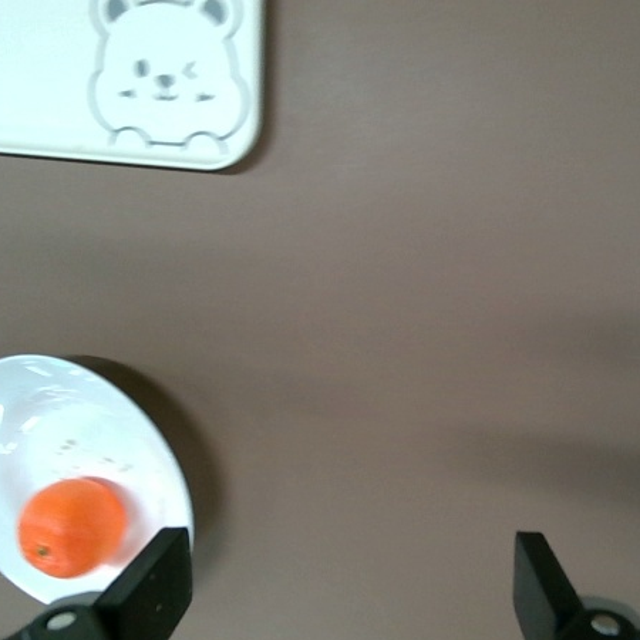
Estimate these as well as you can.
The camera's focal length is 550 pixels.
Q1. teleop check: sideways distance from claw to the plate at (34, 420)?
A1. Left 0.283 m

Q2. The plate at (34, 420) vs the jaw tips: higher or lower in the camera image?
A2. Higher

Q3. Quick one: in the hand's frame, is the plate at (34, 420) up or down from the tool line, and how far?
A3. Down 0.037 m

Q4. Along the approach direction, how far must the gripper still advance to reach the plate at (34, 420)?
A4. 0.287 m

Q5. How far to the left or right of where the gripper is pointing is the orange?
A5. Left 0.226 m

